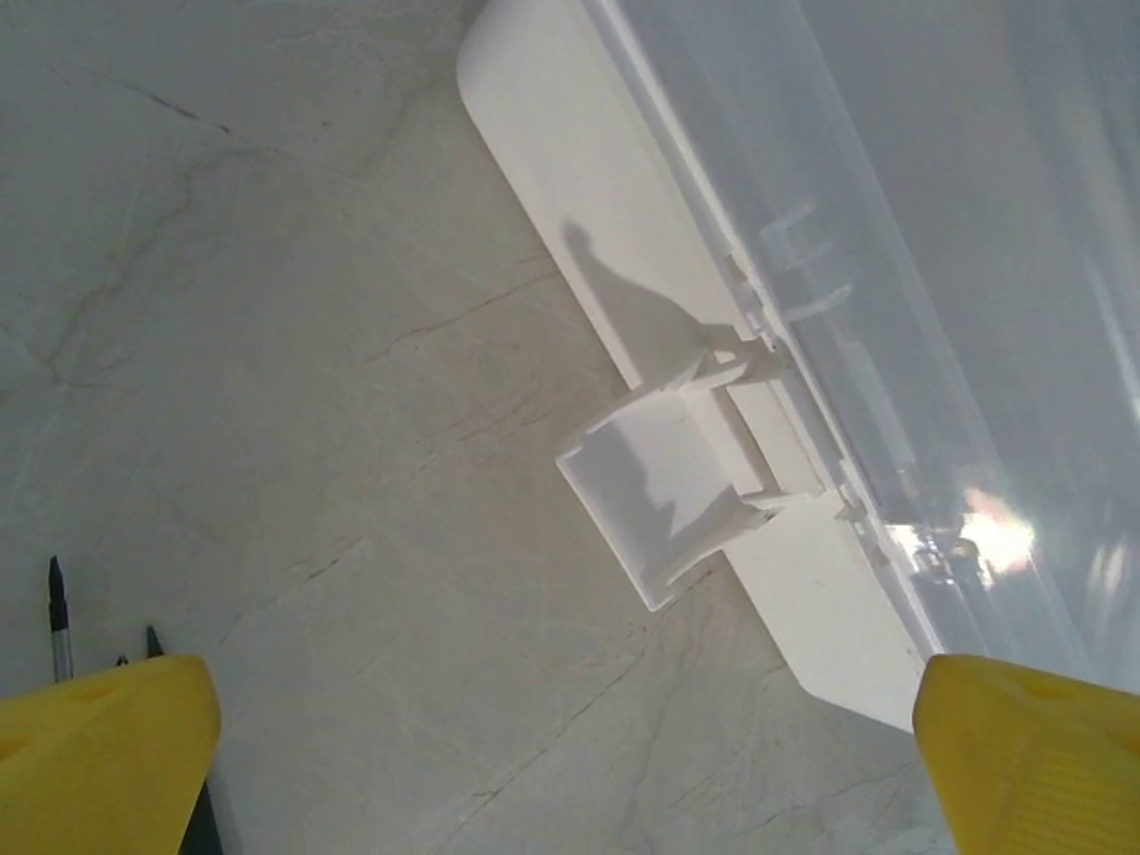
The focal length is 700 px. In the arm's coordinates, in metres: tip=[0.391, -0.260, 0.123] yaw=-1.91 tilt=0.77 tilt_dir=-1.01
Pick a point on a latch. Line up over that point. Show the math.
Latch: pixel (663, 496)
Where the gripper would land: (362, 611)
Error right in the picture ≈ 0.066 m
Error up in the picture ≈ 0.030 m
Picture right, in the arm's axes = (cos(yaw), sin(yaw)) = (cos(-1.91), sin(-1.91)) = (-0.333, -0.943)
Picture up, in the arm's axes = (-sin(yaw), cos(yaw)) = (0.943, -0.333)
Move = error right · picture right + error up · picture up = 0.066 · (-0.333, -0.943) + 0.030 · (0.943, -0.333) = (0.006, -0.072) m
New position = tip + move = (0.391, -0.260) + (0.006, -0.072) = (0.397, -0.332) m
Length of the move = √(0.006² + (-0.072)²) = 0.072 m
Lined up already (within 0.02 m)? 0.072 ≥ 0.02, so no
